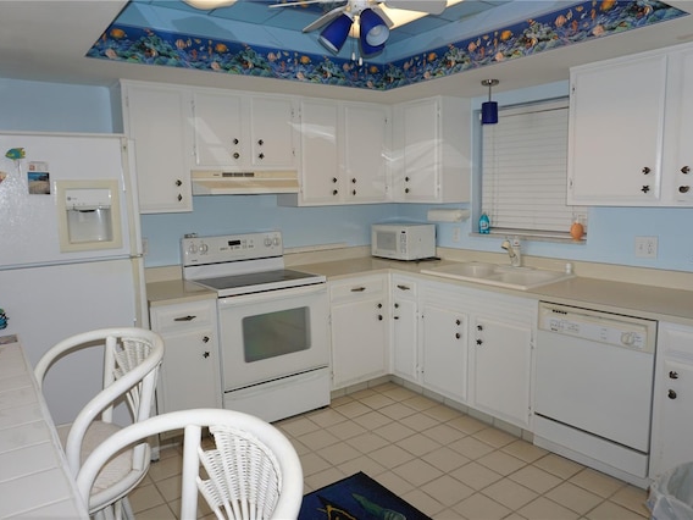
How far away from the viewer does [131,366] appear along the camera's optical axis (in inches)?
75.4

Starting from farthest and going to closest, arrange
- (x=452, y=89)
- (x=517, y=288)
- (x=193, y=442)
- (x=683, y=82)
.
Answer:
(x=452, y=89) > (x=517, y=288) > (x=683, y=82) > (x=193, y=442)

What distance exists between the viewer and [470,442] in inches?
126

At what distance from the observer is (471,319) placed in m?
3.38

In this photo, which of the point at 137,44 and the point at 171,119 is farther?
the point at 171,119

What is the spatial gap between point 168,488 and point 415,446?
141 cm

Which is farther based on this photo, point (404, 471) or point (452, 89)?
point (452, 89)

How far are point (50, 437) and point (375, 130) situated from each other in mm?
3448

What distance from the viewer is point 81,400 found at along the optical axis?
9.20ft

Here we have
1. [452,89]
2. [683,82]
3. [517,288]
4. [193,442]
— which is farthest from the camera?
[452,89]

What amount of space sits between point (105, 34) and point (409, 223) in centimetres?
272

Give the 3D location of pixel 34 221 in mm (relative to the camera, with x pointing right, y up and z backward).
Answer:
(-1533, 189, -2593)

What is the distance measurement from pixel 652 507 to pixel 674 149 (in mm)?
1687

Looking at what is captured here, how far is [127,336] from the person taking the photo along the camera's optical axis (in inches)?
75.8

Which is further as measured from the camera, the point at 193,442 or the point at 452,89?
the point at 452,89

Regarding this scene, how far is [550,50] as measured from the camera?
2.73 metres

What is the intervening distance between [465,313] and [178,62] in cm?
227

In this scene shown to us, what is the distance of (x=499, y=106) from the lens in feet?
12.7

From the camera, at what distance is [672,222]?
2979 millimetres

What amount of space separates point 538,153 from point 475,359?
1.50 m

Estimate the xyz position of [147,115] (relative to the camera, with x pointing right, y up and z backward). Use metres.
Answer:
(-1.21, 0.87, -3.19)

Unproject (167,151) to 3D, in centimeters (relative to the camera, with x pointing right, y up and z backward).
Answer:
(-111, 67, -329)

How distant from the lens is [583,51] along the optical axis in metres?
2.74
